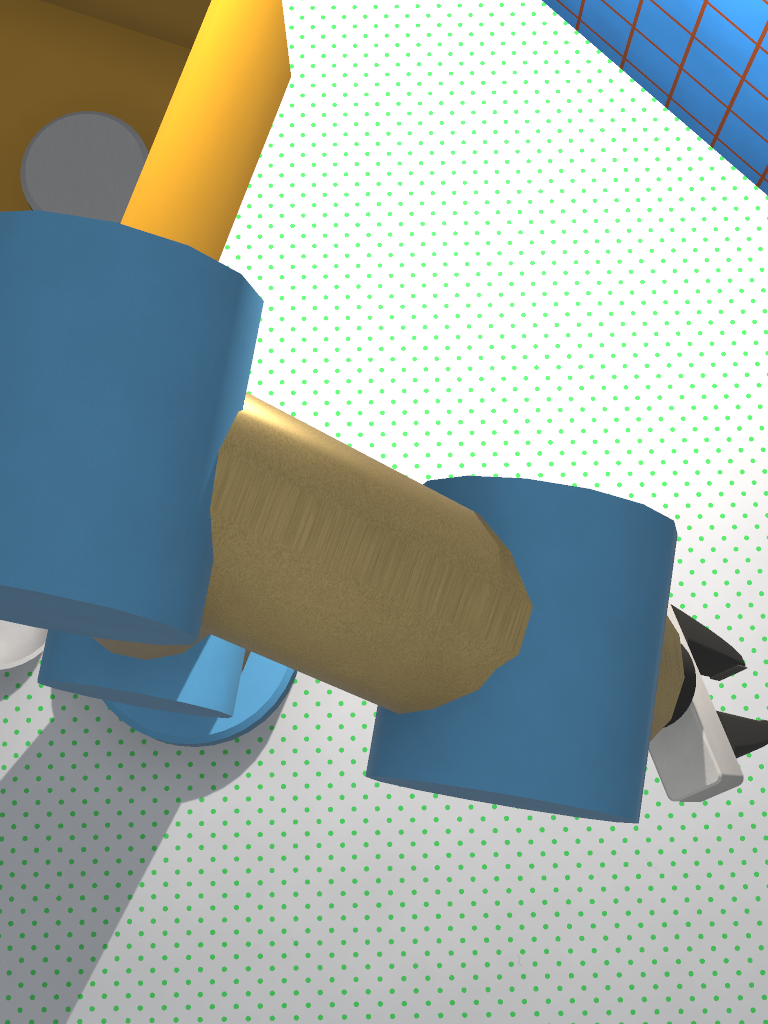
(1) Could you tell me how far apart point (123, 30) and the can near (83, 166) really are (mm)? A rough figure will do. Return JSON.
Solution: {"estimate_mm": 122}
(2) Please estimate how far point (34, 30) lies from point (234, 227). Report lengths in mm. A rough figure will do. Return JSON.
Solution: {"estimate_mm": 199}
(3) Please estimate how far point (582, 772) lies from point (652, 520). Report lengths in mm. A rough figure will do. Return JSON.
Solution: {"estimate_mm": 96}
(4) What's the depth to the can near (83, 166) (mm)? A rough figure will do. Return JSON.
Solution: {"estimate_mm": 1036}
